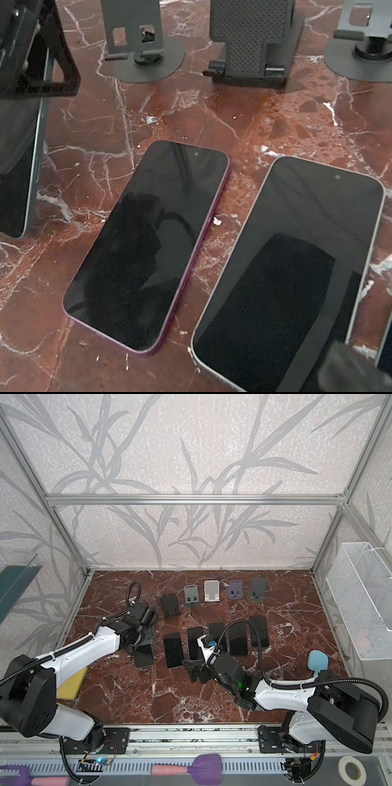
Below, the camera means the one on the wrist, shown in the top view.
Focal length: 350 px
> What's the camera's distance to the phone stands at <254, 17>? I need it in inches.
Approximately 11.7 inches
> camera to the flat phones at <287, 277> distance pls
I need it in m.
Approximately 0.222 meters
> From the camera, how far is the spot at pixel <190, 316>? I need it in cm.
Approximately 22.1 centimeters
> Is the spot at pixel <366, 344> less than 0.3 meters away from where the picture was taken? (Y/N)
Y
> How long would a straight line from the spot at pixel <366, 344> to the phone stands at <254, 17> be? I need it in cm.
Approximately 23.5 centimeters
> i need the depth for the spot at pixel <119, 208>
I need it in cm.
Approximately 26.2 centimeters
